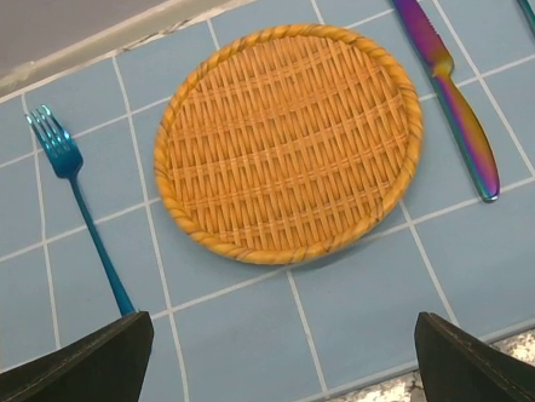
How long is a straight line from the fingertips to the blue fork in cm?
~28.7 cm
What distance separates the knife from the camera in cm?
~30.4 cm
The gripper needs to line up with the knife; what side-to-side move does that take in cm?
right 11.2 cm
